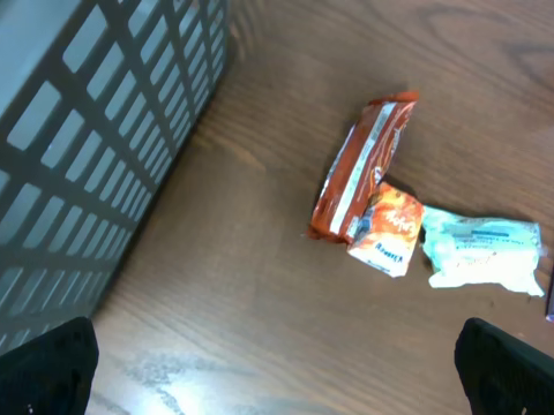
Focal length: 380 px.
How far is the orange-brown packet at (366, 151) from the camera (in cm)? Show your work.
True span ≈ 16.3 cm
Endpoints: (324, 239), (395, 94)
Span in the image = √((395 - 324)² + (239 - 94)²) = 161 px
Depth = focal length × true span / span in the image = 380 × 16.3 / 161 = 38.5 cm
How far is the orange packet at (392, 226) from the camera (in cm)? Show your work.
True span ≈ 7.6 cm
Endpoints: (374, 267), (407, 193)
Span in the image = √((407 - 374)² + (267 - 193)²) = 81 px
Depth = focal length × true span / span in the image = 380 × 7.6 / 81 = 35.7 cm
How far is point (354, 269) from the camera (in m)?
0.36
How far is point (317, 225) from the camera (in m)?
0.35
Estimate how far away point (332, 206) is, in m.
0.34
